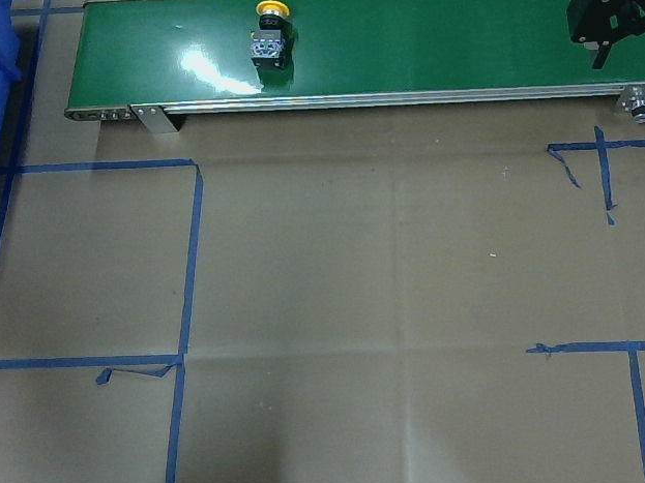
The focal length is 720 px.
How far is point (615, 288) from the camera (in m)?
0.802
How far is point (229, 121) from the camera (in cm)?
91.3
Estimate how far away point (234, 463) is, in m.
0.747
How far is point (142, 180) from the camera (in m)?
0.892
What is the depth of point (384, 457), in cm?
74.4
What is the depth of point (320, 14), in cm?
89.6
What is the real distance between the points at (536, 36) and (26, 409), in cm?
71.2
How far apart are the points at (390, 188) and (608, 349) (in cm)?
30.1
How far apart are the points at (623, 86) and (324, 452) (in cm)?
52.4
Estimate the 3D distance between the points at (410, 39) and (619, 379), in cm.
44.9
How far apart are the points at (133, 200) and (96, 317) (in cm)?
14.3
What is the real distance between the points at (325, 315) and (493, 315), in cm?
18.6
